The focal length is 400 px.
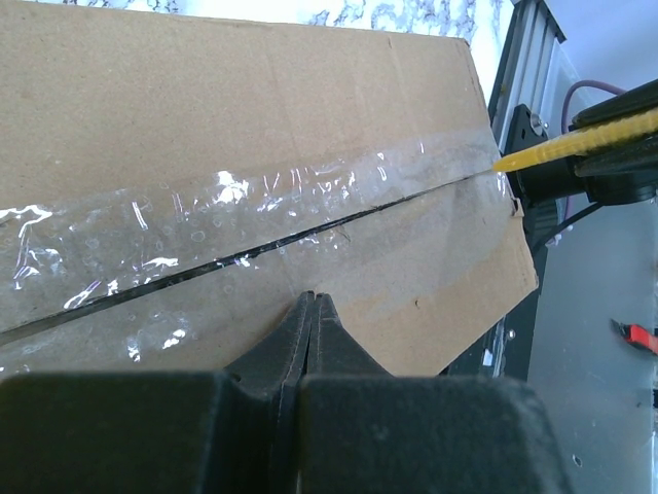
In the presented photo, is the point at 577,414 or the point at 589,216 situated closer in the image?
the point at 577,414

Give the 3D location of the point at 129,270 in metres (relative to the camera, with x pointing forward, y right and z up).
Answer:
(0.110, -0.056, -0.005)

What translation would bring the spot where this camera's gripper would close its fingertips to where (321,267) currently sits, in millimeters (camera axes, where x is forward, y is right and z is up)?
(4, 2, 13)

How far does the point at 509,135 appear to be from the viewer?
0.47 m

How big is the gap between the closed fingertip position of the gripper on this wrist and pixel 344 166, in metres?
0.06

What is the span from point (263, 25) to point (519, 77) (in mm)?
474

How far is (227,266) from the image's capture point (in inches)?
5.09

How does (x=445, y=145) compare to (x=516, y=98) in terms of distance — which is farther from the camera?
(x=516, y=98)

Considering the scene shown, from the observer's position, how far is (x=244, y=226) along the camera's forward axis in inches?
5.26

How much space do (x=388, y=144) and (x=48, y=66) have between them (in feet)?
0.42

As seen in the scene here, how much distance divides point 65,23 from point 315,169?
8.6 cm

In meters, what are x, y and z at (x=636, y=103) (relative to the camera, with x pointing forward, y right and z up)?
(0.152, 0.116, 0.057)

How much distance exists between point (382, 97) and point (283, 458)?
0.16 metres

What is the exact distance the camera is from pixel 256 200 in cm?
13.8

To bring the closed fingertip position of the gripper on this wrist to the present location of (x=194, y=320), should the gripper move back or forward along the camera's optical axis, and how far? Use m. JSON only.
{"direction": "back", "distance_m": 0.029}

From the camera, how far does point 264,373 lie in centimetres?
7.7

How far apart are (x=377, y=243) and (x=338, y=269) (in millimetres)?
25

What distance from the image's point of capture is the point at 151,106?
119mm

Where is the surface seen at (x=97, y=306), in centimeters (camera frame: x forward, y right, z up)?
(10.5, -6.2, -1.4)

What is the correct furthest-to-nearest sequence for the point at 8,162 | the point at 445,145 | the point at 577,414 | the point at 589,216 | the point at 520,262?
the point at 589,216, the point at 577,414, the point at 520,262, the point at 445,145, the point at 8,162

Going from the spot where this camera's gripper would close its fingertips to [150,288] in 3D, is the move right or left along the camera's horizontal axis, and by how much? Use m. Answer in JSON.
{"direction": "left", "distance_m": 0.045}

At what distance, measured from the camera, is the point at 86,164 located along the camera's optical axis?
107 mm

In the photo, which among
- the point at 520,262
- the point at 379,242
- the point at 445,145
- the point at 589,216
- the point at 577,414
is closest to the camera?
the point at 379,242

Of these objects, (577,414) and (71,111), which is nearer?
(71,111)

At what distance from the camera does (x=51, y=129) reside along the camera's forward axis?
0.10 m

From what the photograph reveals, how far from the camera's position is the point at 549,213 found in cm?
48.3

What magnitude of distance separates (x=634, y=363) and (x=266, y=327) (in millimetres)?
694
